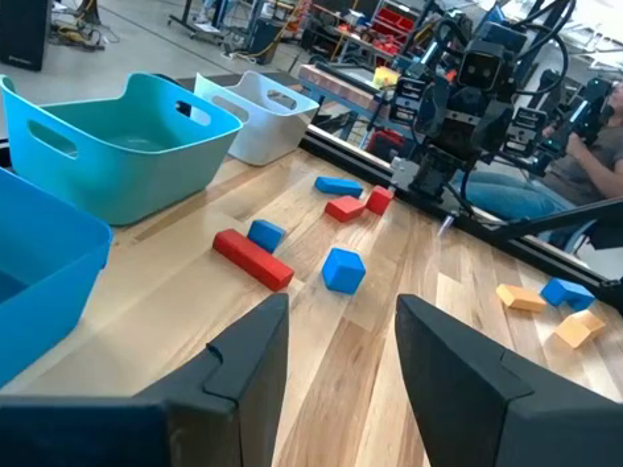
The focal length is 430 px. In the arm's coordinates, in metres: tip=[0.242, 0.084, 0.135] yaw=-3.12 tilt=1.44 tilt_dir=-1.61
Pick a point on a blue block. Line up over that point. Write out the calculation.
Blue block: at (343, 271)
Spot straight below the gripper: below the image
Error right in the image ≈ 0.071 m
Error up in the image ≈ 0.251 m
Image right, in the arm's axes = (cos(yaw), sin(yaw)) = (cos(-3.12), sin(-3.12)) = (-1.000, -0.022)
Image up, in the arm's axes = (-sin(yaw), cos(yaw)) = (0.022, -1.000)
Move = error right × image right + error up × image up = 0.071 × (-1.000, -0.022) + 0.251 × (0.022, -1.000) = (-0.065, -0.253) m
Goal = tip + move = (0.242, 0.084) + (-0.065, -0.253) = (0.177, -0.169) m
Distance to move = √((-0.065)² + (-0.253)²) = 0.261 m
Already lined up (within 0.02 m)? 0.261 ≥ 0.02, so no
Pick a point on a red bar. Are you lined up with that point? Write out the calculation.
Red bar: at (242, 251)
Spot straight below the gripper: below the image
Error right in the image ≈ -0.023 m
Error up in the image ≈ 0.241 m
Image right, in the arm's axes = (cos(yaw), sin(yaw)) = (cos(-3.12), sin(-3.12)) = (-1.000, -0.022)
Image up, in the arm's axes = (-sin(yaw), cos(yaw)) = (0.022, -1.000)
Move = error right × image right + error up × image up = -0.023 × (-1.000, -0.022) + 0.241 × (0.022, -1.000) = (0.028, -0.240) m
Goal = tip + move = (0.242, 0.084) + (0.028, -0.240) = (0.270, -0.156) m
Distance to move = √(0.028² + (-0.240)²) = 0.242 m
Lined up (within 0.02 m)? 0.242 ≥ 0.02, so no
